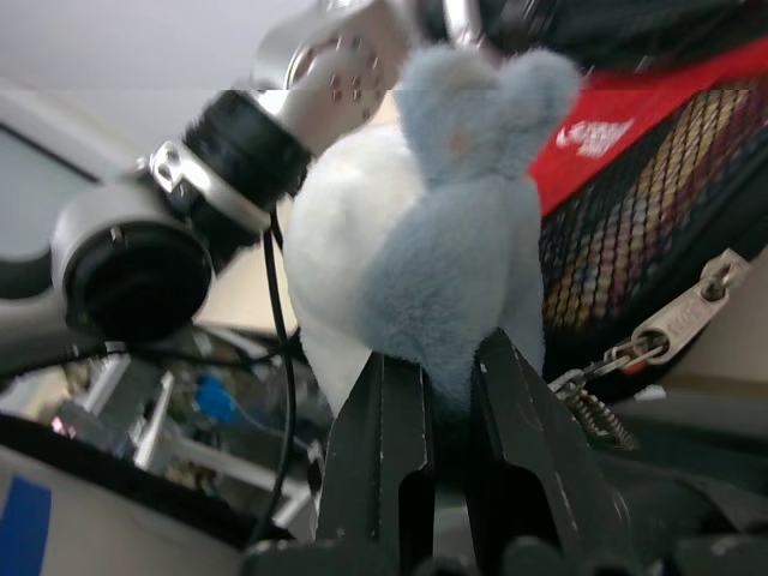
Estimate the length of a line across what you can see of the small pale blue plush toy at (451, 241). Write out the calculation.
Physical size ≈ 4.6 cm
Opposite edges: (292, 220), (538, 254)
Apparent size = √((538 - 292)² + (254 - 220)²) = 248 px
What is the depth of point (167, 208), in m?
0.224
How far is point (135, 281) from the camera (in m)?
0.211
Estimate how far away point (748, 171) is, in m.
0.147
